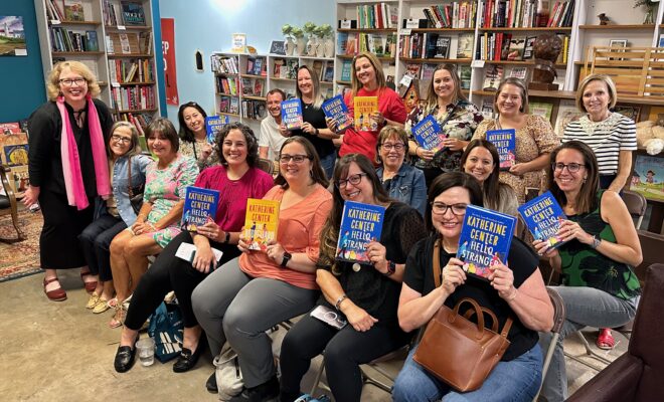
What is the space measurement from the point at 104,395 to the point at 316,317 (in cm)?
125

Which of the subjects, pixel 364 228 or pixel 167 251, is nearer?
pixel 364 228

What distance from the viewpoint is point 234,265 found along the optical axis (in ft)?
8.56

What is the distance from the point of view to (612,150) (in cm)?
288

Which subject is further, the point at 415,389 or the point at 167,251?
the point at 167,251

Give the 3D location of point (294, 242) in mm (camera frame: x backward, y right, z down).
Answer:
(-2414, -183, 203)

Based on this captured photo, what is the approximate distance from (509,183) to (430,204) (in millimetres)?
1085

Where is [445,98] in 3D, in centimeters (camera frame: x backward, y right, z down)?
(-310, 70, -64)

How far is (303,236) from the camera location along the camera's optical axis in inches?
94.3

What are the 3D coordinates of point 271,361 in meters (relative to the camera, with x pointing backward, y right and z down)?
(-2.36, -0.29, 0.76)

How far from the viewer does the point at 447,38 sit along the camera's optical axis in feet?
19.2

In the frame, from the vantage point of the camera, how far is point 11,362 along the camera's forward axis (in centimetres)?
277

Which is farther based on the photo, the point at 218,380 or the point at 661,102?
the point at 661,102

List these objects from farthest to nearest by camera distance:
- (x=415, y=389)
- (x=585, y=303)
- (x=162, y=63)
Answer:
1. (x=162, y=63)
2. (x=585, y=303)
3. (x=415, y=389)

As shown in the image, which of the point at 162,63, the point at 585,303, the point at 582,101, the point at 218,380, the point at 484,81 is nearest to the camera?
the point at 585,303

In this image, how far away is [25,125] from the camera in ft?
18.8

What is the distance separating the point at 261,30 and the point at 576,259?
6799 mm

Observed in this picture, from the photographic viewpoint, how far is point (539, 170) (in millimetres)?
2828

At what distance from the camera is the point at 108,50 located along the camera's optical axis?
618cm

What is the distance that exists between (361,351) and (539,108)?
9.19ft

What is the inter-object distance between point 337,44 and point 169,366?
16.7 ft

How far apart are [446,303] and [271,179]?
4.51 feet

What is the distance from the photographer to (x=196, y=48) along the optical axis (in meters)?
8.96
